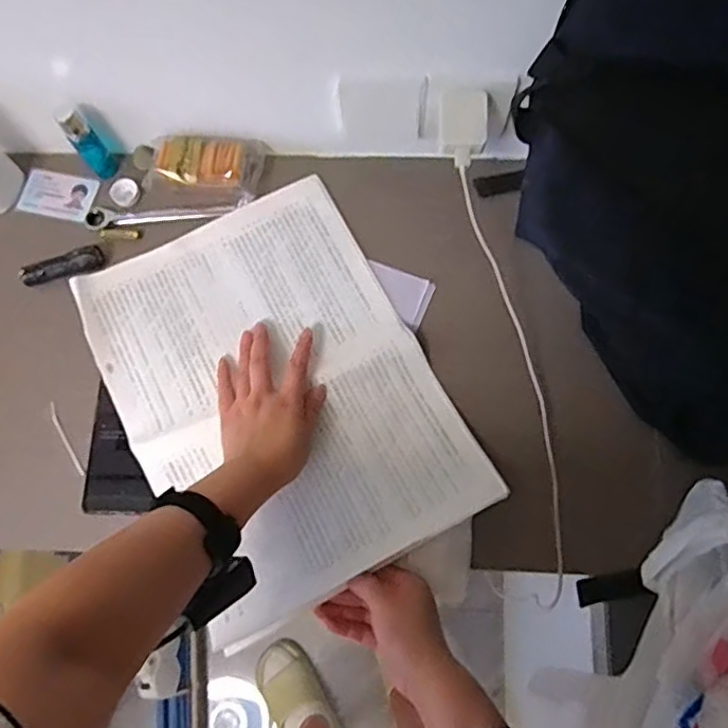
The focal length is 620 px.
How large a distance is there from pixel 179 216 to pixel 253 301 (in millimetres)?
139

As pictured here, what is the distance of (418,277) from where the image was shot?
67.5 cm

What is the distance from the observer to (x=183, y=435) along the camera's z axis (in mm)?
624

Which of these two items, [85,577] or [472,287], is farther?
[472,287]

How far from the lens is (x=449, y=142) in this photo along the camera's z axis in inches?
23.89

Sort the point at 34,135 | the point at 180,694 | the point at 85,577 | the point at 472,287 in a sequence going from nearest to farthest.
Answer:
the point at 85,577 → the point at 472,287 → the point at 34,135 → the point at 180,694

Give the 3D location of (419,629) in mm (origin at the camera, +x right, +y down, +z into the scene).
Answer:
(45, 216, 509)

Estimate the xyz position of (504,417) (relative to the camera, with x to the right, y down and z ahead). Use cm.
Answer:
(14.1, 5.4, 62.7)

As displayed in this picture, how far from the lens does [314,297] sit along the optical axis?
0.675 metres

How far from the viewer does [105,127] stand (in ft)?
2.346

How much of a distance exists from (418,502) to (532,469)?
0.117m

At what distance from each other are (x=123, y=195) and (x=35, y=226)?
104mm

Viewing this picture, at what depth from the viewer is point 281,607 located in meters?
0.564

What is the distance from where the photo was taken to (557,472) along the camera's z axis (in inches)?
23.54

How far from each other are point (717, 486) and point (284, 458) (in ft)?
1.289

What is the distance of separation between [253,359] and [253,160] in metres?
0.241

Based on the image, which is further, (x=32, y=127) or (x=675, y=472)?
(x=32, y=127)

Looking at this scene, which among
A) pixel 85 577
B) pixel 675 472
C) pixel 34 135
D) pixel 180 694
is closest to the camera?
pixel 85 577

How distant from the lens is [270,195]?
2.312 feet

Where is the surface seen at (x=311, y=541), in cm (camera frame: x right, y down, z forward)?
(-5.0, 16.8, 59.2)

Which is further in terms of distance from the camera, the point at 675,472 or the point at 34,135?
the point at 34,135

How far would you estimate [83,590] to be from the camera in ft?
1.247

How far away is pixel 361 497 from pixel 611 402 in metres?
0.259
